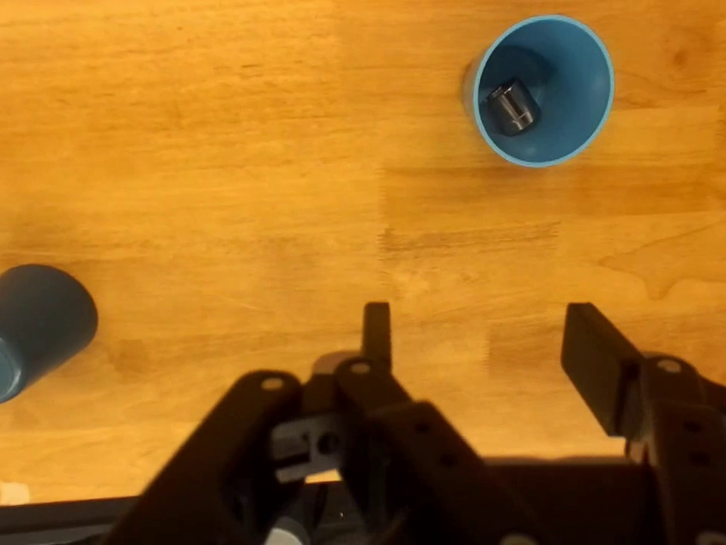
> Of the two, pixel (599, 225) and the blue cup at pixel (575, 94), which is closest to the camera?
The blue cup at pixel (575, 94).
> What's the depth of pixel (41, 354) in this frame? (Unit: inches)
14.0 in.
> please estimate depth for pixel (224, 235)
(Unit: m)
0.404 m.
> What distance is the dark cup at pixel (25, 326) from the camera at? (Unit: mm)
348 mm.
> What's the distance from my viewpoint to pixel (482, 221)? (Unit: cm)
40.6 cm.
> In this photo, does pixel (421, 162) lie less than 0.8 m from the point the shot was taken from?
Yes.
